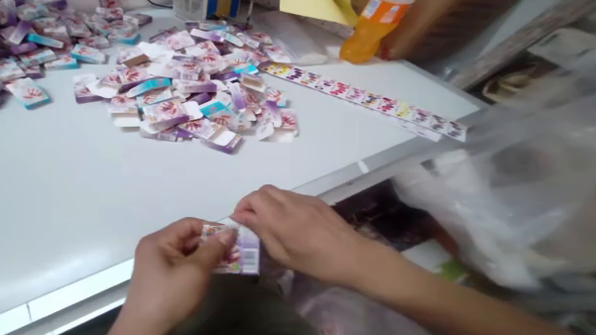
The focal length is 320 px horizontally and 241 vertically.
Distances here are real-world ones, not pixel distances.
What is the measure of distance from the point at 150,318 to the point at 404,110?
57.3 centimetres

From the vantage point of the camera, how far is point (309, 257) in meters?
0.272

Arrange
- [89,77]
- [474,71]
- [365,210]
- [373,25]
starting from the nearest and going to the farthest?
[89,77] → [373,25] → [474,71] → [365,210]

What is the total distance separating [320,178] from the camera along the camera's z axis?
50.3 centimetres

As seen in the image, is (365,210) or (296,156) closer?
(296,156)

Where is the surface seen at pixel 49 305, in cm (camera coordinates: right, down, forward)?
(-25.2, 19.1, 30.5)

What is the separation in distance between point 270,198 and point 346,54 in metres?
0.554

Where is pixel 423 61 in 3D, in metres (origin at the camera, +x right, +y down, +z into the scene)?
(0.329, -0.383, 0.920)

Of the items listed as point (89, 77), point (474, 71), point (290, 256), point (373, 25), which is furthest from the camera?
point (474, 71)

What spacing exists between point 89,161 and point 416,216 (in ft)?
3.277

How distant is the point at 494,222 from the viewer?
47.6 cm

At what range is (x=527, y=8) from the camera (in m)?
0.739

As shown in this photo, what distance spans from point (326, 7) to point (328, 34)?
0.123 m

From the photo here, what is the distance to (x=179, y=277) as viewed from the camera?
244mm

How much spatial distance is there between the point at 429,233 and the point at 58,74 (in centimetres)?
117.4

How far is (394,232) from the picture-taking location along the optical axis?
1.168 m

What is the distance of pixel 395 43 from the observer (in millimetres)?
715

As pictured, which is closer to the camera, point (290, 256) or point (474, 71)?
point (290, 256)

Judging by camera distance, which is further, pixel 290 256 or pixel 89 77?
pixel 89 77

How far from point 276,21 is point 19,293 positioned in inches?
31.65

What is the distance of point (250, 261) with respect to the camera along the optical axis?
0.312m

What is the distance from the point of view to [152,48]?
18.87 inches

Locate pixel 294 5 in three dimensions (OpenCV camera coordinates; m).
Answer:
(0.001, -0.416, 0.578)
